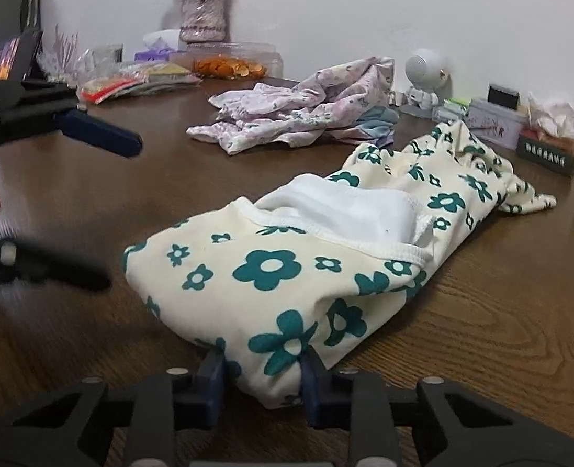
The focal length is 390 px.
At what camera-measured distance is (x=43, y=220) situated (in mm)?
284

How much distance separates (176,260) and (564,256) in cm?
31.6

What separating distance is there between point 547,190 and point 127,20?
1.65m

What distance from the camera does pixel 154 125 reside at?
1.705 ft

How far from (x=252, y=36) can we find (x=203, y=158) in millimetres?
754

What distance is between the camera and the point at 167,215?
29.2 centimetres

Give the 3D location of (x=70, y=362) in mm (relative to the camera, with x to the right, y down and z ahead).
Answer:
(-107, 62, 163)

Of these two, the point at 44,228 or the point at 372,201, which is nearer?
the point at 372,201

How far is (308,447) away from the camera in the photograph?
0.453 feet

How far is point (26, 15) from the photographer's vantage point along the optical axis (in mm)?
2098

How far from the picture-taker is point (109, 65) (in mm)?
819

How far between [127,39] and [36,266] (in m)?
1.66

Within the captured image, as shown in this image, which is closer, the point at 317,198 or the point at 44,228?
the point at 317,198

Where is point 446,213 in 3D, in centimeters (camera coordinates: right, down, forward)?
(11.2, -1.5, 25.9)

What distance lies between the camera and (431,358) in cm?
18.1

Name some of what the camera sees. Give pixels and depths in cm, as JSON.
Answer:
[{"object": "small dark box", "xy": [550, 156], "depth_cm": 50.5}]

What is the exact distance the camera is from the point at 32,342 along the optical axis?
0.562 ft
